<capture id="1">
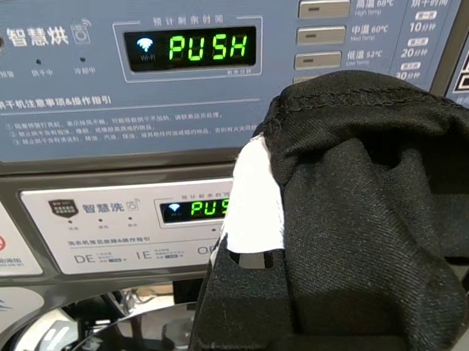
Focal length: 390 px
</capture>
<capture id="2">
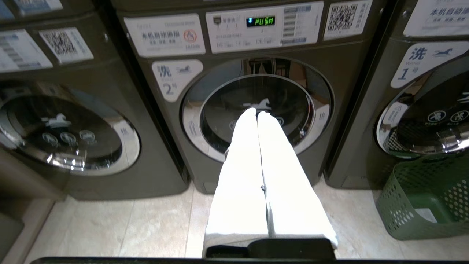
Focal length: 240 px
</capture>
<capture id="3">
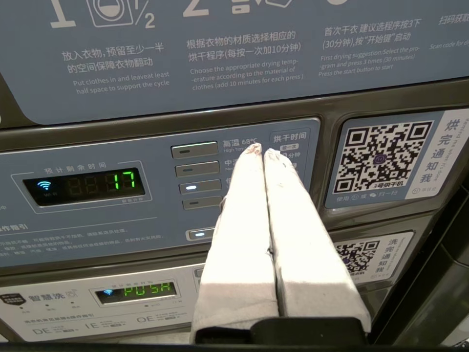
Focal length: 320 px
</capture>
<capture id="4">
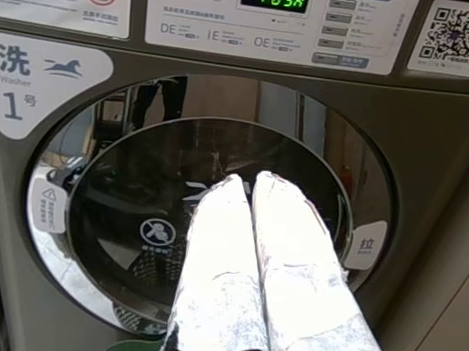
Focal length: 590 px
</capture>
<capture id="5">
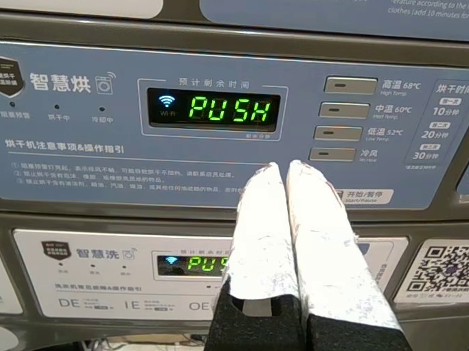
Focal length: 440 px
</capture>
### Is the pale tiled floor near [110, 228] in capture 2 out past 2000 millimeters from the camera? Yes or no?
No.

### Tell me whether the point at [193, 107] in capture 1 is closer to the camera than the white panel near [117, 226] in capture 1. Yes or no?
Yes.

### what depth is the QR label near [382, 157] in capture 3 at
271 millimeters.

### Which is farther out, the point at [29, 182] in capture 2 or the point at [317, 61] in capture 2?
The point at [29, 182] in capture 2.

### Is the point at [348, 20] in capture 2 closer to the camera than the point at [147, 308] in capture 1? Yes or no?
No.

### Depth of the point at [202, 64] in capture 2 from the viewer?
683 millimeters.

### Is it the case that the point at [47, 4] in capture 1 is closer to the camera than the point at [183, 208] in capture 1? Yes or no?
Yes.

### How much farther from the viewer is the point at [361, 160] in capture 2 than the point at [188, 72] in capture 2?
340 millimeters.

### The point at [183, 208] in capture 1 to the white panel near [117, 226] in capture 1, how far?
56 millimeters.

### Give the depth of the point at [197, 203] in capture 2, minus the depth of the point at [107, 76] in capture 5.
1057 millimeters.

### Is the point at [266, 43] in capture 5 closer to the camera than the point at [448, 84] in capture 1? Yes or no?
Yes.

